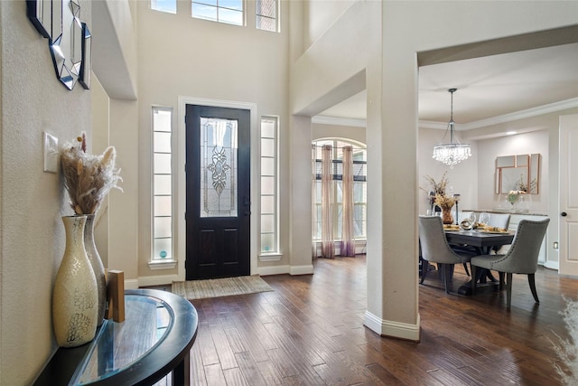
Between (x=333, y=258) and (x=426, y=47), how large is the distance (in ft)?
14.0

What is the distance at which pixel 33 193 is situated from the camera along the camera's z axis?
0.91m

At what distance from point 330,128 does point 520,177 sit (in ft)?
12.7

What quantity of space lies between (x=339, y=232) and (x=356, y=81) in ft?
12.1

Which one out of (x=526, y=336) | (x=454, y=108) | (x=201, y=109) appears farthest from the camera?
(x=454, y=108)

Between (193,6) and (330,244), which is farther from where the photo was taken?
(330,244)

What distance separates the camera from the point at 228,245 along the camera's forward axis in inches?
181

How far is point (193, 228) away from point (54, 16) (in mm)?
3614

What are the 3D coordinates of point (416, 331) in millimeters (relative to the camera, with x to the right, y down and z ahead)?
(1080, 1168, 2662)

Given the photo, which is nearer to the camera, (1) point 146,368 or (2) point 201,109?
(1) point 146,368

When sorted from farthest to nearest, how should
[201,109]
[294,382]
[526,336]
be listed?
[201,109]
[526,336]
[294,382]

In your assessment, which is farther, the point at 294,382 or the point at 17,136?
the point at 294,382

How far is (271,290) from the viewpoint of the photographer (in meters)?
4.05

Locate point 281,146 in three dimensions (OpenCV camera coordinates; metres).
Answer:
(-0.12, -0.71, 4.88)

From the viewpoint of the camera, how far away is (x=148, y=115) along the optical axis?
4.23 meters

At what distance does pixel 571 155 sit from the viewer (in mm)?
4594

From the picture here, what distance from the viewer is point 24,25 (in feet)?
2.83

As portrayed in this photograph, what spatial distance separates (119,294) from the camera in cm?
125

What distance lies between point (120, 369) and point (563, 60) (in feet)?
15.9

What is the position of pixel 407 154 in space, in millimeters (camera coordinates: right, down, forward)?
(1021, -334, 2709)

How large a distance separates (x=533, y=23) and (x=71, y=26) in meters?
2.86

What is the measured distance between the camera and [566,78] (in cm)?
409

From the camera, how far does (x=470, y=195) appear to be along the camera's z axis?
23.2 ft
